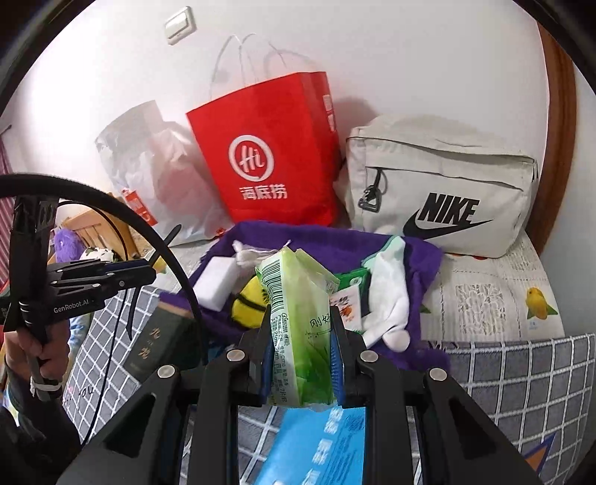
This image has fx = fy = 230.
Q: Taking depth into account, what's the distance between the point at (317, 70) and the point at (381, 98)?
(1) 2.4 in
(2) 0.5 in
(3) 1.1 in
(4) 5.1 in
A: 4
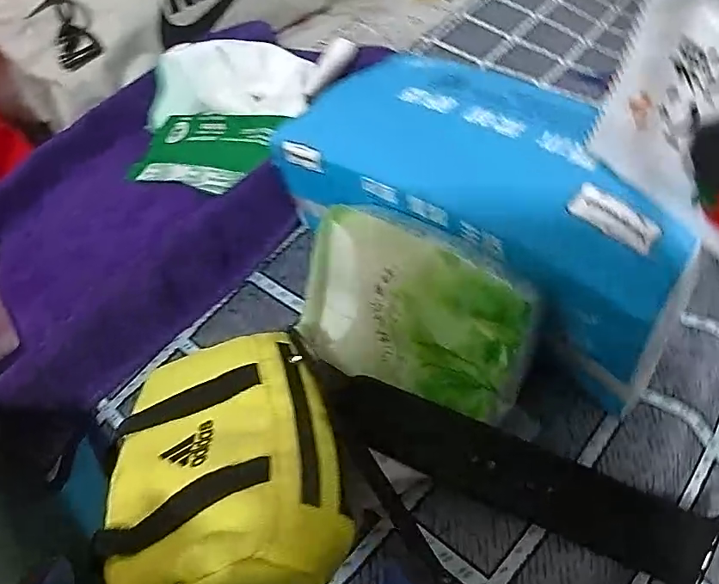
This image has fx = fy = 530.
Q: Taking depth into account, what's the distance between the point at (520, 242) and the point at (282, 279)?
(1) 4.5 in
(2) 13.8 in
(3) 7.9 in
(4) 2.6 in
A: 1
